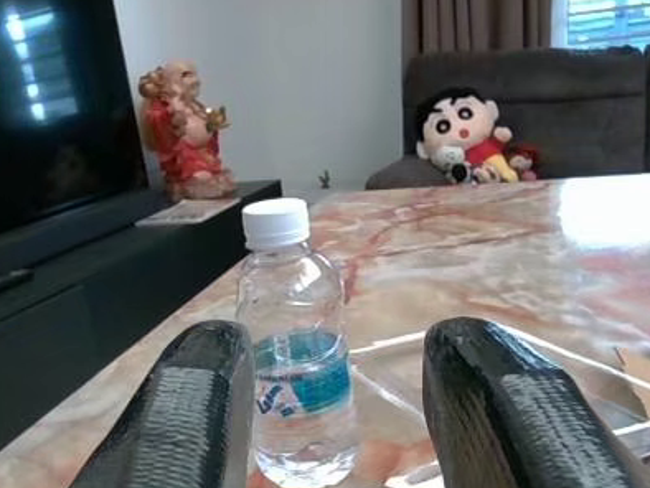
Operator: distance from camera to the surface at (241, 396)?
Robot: 8.0 centimetres
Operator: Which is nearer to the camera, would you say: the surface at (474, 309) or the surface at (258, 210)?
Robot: the surface at (258, 210)
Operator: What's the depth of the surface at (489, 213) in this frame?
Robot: 83.3 centimetres
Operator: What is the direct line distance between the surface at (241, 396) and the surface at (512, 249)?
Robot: 62.8 centimetres
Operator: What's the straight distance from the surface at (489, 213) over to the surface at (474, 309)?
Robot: 33.0 centimetres
